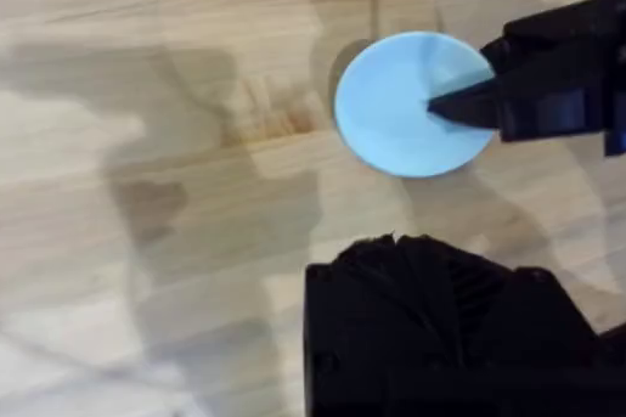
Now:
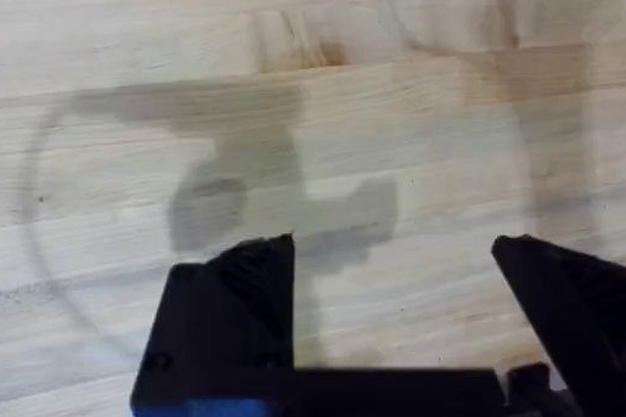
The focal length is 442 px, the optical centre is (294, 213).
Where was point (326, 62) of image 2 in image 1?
[293, 130]
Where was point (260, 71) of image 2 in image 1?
[221, 145]
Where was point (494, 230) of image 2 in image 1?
hidden
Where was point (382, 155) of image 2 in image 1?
[354, 220]
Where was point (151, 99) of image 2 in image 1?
[98, 186]
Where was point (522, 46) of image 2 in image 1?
hidden
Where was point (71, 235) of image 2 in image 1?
[11, 348]
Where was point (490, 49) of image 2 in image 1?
hidden
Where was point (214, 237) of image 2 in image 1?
[180, 327]
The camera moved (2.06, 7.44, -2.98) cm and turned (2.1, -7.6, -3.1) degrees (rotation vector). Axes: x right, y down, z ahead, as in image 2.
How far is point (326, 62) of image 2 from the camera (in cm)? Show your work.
Match in image 1: (293, 130)
Lens distortion: small
Corrected for the turn = (293, 130) rotated by (-2.1, 7.6, 3.1) degrees = (356, 148)
Shift in y = 148 - 62 = 86 px
Pixels from centre = 148 - 213 = -65 px
Depth = (focal length * move down - pixels from centre * move ahead) / shift = (442 * 7.44 - (-65) * (-2.98)) / 86 = (3288.48 - 193.7) / 86 = 3094.78 / 86 = 36.0 cm
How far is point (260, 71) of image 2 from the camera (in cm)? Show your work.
Match in image 1: (221, 145)
Lens distortion: small
Corrected for the turn = (221, 145) rotated by (-2.1, 7.6, 3.1) degrees = (284, 160)
Shift in y = 160 - 71 = 89 px
Pixels from centre = 160 - 213 = -53 px
Depth = (focal length * move down - pixels from centre * move ahead) / shift = (442 * 7.44 - (-53) * (-2.98)) / 89 = (3288.48 - 157.94) / 89 = 3130.54 / 89 = 35.2 cm
